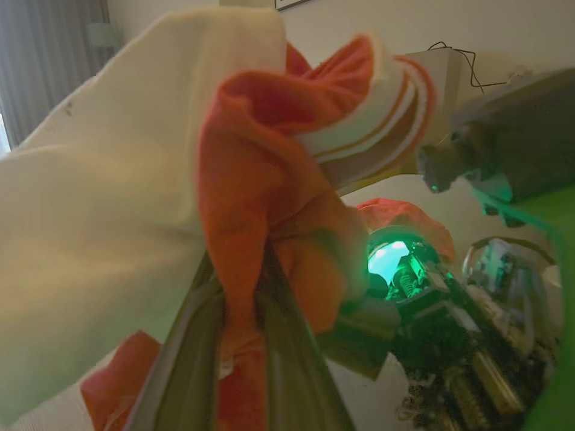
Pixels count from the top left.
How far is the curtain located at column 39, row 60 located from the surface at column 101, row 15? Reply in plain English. Around 0.81 metres.
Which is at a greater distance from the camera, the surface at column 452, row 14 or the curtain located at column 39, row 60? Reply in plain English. I think the curtain located at column 39, row 60.
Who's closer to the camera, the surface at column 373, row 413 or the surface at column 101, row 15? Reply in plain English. The surface at column 373, row 413 is nearer.
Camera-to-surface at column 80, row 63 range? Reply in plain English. Approximately 2.75 metres.
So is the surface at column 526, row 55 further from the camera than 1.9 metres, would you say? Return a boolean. false
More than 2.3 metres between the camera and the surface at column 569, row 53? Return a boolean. false
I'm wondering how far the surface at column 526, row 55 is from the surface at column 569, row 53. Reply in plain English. It's about 0.15 metres.
